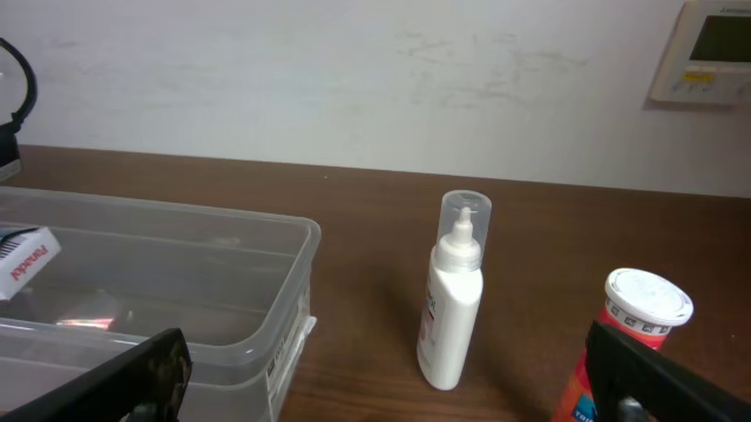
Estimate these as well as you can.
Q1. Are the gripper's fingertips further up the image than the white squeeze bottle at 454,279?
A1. no

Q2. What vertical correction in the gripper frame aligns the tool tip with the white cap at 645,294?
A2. down 35 mm

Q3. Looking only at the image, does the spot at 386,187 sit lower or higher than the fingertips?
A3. higher

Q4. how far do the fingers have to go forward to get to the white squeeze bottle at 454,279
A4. approximately 125 mm

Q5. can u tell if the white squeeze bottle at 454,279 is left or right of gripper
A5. right

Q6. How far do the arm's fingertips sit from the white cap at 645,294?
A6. approximately 146 mm

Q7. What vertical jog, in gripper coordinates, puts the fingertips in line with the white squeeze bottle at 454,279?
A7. down 66 mm

